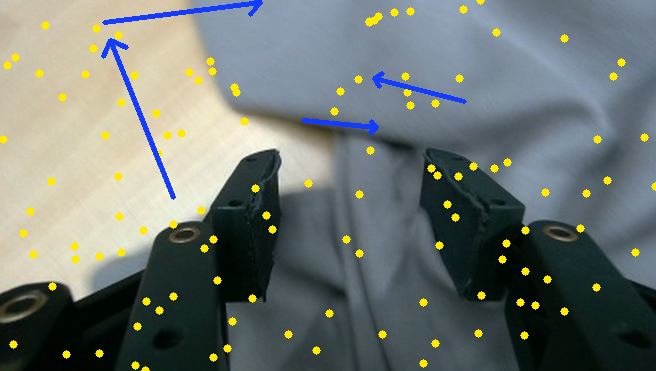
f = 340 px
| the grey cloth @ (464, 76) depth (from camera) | 4.3 inches. |
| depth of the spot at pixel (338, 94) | 4.4 inches. |
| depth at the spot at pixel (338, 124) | 4.2 inches. |
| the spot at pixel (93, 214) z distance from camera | 4.7 inches. |
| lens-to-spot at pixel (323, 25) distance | 4.9 inches. |
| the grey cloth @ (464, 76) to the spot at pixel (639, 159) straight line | 2.2 inches. |
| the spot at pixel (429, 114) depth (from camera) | 4.2 inches. |
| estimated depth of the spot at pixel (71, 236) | 4.6 inches. |
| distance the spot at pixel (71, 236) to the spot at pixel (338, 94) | 4.2 inches. |
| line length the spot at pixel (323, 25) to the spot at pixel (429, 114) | 2.1 inches. |
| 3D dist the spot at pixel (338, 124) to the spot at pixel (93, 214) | 3.7 inches. |
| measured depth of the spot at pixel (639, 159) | 3.8 inches. |
